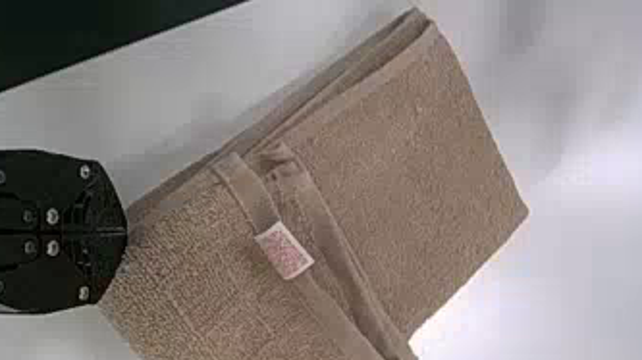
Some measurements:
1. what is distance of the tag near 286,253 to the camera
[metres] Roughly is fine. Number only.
0.22
